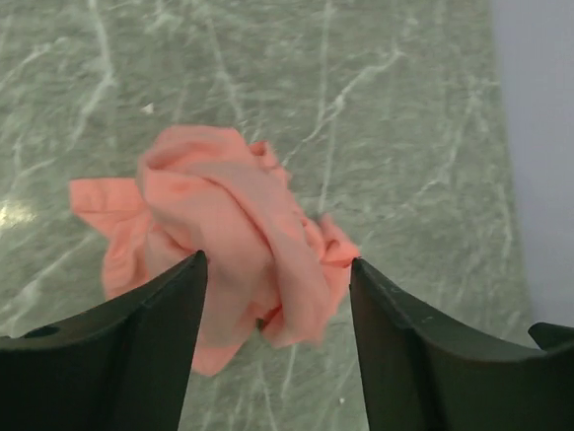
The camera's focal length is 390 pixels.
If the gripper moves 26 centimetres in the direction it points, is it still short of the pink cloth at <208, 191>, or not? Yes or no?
No

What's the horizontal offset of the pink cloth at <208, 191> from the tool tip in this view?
5.8 centimetres to the left

